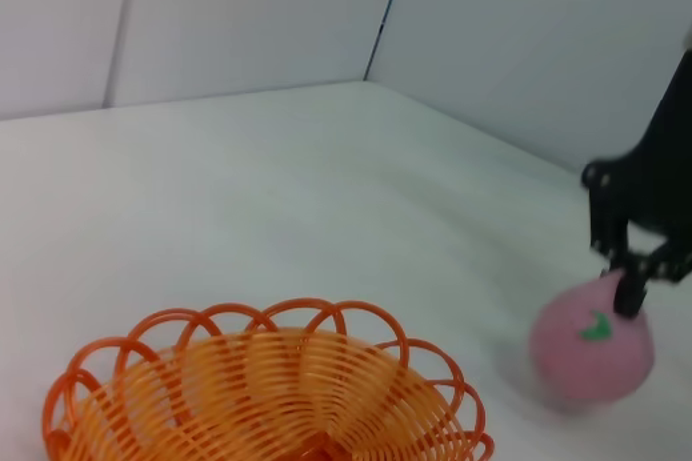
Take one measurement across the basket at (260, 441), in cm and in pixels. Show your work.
Real size ≈ 15.6 cm
Opposite edges: (43, 434), (486, 434)
Size in pixels = 486 − 43 = 443 px
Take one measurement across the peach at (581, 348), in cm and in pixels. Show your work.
Real size ≈ 5.9 cm
Opposite edges: (532, 368), (647, 322)
Size in pixels = √((647 − 532)² + (368 − 322)²) = 124 px
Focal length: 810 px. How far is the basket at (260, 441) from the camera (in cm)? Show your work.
Distance from the camera = focal length × real size / size in pixels = 810 × 15.6 / 443 = 28.5 cm
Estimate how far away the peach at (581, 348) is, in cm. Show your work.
Distance from the camera = focal length × real size / size in pixels = 810 × 5.9 / 124 = 38.5 cm
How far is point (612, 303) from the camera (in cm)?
38.7
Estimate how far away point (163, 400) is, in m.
0.291
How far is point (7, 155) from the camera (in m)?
0.461
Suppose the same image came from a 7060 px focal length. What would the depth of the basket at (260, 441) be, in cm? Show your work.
Distance from the camera = focal length × real size / size in pixels = 7060 × 15.6 / 443 = 248.6 cm
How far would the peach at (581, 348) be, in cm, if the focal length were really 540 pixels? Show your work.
Distance from the camera = focal length × real size / size in pixels = 540 × 5.9 / 124 = 25.7 cm
